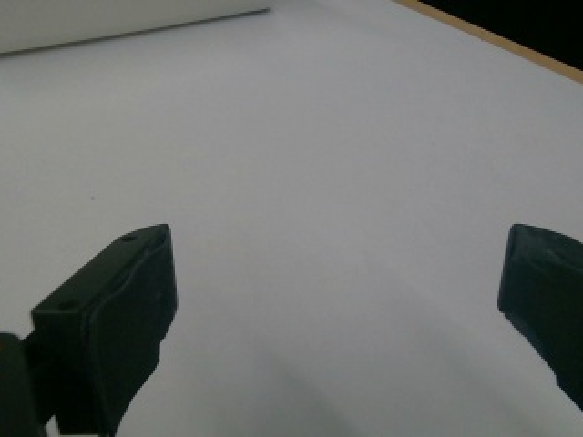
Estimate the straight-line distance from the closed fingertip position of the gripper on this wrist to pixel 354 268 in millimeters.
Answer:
67

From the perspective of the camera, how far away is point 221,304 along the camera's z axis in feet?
0.51

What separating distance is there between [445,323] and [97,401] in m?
0.14

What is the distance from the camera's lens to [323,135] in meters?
0.24

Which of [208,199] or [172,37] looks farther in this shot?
[172,37]

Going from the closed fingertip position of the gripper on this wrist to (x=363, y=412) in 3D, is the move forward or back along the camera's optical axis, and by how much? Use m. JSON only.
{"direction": "forward", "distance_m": 0.022}

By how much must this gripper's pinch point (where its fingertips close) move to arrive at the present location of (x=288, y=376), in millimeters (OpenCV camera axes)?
(-13, 49, 27)

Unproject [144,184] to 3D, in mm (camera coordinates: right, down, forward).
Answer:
(-72, -17, 196)

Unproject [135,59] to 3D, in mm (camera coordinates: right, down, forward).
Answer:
(-110, -113, 281)

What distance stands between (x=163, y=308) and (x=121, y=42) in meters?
0.28

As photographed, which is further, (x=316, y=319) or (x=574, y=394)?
(x=316, y=319)

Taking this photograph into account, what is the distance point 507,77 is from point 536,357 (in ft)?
0.88

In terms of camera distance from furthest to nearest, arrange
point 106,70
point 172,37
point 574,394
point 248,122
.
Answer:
point 172,37 > point 106,70 > point 248,122 > point 574,394

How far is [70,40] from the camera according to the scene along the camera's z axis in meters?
0.28

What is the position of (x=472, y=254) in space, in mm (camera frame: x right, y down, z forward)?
(88, 17, 189)

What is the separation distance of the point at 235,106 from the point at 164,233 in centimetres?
18.0

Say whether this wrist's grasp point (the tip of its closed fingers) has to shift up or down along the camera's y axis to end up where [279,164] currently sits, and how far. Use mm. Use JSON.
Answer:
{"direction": "up", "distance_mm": 36}

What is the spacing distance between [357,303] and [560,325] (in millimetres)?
91

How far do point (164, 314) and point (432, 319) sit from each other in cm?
11.5

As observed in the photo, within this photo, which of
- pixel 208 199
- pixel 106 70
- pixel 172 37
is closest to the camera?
pixel 208 199

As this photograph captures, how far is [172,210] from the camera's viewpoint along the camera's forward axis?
0.19 meters

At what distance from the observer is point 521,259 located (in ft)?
0.29

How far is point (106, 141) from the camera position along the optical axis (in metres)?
0.21

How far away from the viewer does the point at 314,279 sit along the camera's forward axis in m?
0.17

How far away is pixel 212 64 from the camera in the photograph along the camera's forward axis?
289mm

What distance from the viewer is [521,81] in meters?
0.33

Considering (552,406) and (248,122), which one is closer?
(552,406)
